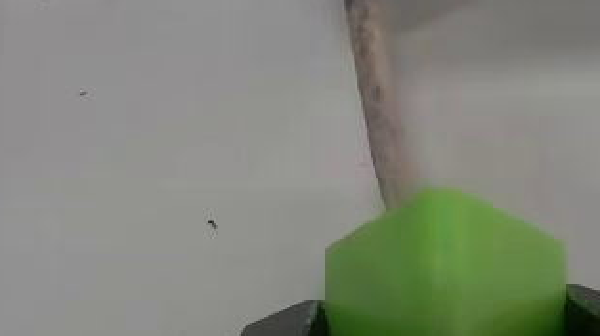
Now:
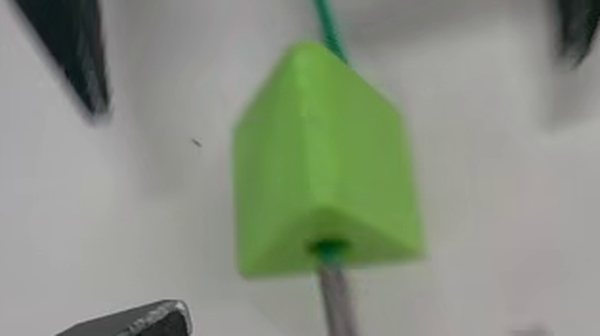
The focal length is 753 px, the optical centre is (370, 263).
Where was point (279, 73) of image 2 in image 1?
moved
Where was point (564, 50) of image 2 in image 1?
moved
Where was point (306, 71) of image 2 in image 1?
moved
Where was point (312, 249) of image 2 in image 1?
moved
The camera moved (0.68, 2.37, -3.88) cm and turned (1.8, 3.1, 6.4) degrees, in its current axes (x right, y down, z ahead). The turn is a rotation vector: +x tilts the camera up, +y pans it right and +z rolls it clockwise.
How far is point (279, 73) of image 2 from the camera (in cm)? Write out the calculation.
Same point in image 1: it moved, so can't triangulate
Depth by eye ≈ 12.3 cm
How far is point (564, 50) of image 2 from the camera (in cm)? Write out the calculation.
Same point in image 1: it moved, so can't triangulate
Depth by eye ≈ 12.0 cm
